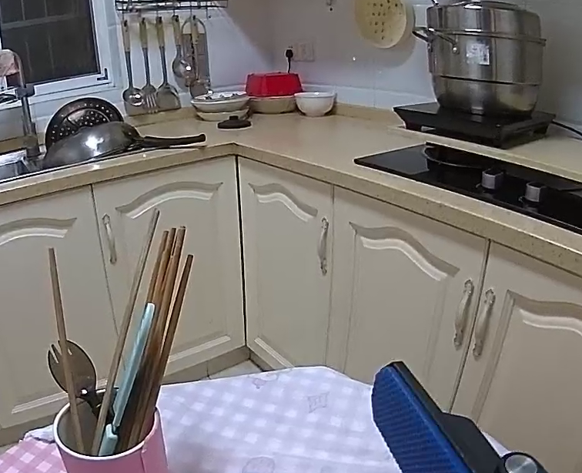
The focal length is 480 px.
Query: depth from camera for the surface at (436, 150)
Measure in feet.
Result: 3 feet
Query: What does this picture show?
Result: It shows a home kitchen with cream cabinets and an L-shaped counter, seen from over a table covered with a checked cloth.
Query: Which sits in front relative to the camera, the surface at (225, 68) or the surface at (210, 311)?
Result: the surface at (210, 311)
Query: delta depth the surface at (382, 343) vs the point at pixel (304, 454) in feet?
Result: 2 feet
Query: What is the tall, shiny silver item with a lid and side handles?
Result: A steamer pot
Query: camera to the surface at (239, 27) distance pls
Measure in feet.
Result: 6 feet
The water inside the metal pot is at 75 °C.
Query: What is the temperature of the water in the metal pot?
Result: The water in the metal pot is at 75 °C.
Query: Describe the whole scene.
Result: A beige countertop runs around the corner of a kitchen above cream cabinet doors, with a sink area on the left and a black cooktop on the right. Utensils hang on the wall near the window, and bowls sit in the corner. In the foreground, a pink cup of chopsticks and other utensils stands on a table with a checked cloth, near a blue and black object.
